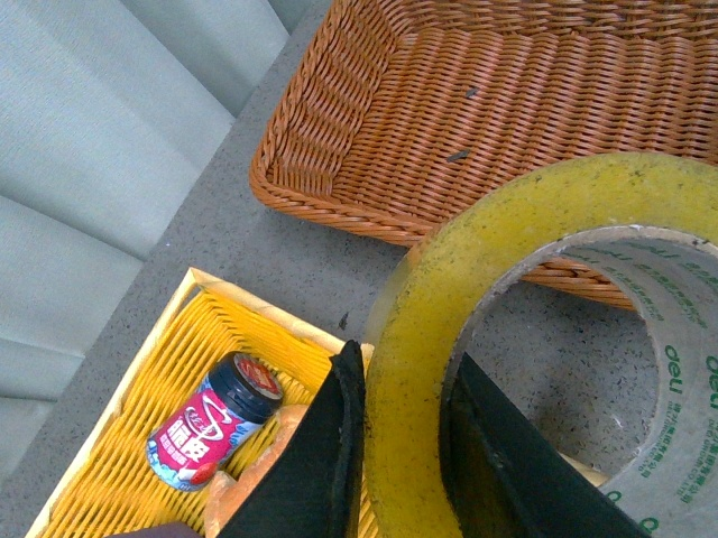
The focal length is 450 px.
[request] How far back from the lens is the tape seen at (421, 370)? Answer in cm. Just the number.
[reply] 8.3
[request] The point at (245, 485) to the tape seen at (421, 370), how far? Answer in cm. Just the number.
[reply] 20.7
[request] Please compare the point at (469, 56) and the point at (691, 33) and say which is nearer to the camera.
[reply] point at (691, 33)
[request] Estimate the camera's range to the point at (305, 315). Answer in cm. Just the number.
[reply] 32.7
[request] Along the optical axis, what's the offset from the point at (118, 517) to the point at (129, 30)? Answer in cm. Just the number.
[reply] 4.6
